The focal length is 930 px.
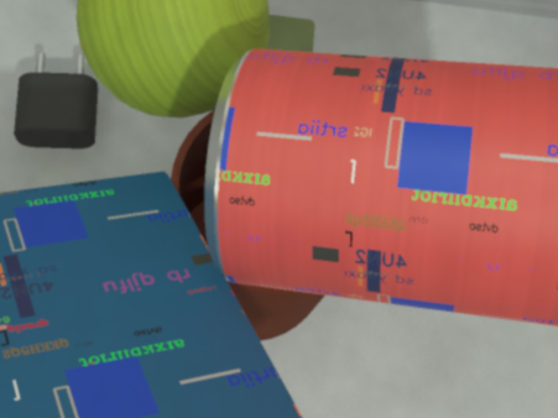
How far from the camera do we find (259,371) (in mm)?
254

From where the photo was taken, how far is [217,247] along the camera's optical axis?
0.269 m

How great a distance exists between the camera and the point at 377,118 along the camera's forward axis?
0.255 m

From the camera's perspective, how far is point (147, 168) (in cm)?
44.0

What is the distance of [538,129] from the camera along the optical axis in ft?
0.812

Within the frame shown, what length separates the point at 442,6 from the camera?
486 mm

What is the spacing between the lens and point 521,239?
247 mm

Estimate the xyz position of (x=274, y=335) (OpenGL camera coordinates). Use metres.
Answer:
(-0.002, -0.056, -0.417)

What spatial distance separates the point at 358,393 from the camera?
0.423 meters

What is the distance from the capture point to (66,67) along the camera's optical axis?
450 mm
